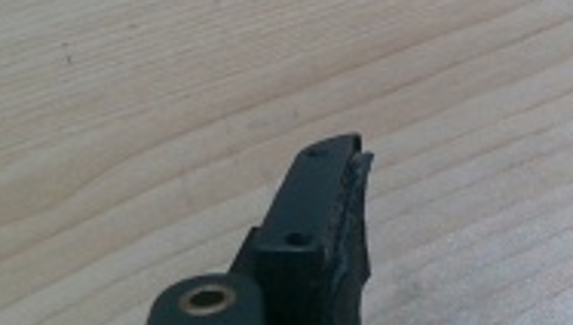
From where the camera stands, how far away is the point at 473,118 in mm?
157

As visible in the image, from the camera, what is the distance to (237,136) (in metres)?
0.170

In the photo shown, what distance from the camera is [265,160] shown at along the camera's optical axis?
6.48 inches

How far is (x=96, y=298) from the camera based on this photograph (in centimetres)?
15.7

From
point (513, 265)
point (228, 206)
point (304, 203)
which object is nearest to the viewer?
point (304, 203)

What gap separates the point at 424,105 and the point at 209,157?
54 mm

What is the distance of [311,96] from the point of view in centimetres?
17.1

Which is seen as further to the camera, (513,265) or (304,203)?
(513,265)

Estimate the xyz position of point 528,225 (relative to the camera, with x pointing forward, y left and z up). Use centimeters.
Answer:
(14.0, -5.3, -1.4)

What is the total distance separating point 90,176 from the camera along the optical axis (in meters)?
0.174

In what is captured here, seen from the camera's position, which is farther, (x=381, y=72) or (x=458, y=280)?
(x=381, y=72)

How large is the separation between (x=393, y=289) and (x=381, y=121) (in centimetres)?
4.3

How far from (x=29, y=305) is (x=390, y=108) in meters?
0.093

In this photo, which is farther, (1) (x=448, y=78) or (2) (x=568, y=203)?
(1) (x=448, y=78)

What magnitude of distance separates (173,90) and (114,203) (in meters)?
0.034

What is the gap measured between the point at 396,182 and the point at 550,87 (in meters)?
0.046

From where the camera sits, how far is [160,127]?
177 millimetres

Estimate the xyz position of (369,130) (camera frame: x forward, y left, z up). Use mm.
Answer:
(162, -21, 8)

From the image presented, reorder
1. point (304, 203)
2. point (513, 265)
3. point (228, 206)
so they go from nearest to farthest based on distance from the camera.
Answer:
point (304, 203), point (513, 265), point (228, 206)

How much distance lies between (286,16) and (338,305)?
122 millimetres

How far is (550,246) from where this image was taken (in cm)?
13.6

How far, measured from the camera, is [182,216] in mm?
162

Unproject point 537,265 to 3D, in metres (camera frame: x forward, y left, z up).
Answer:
(0.135, -0.053, -0.022)
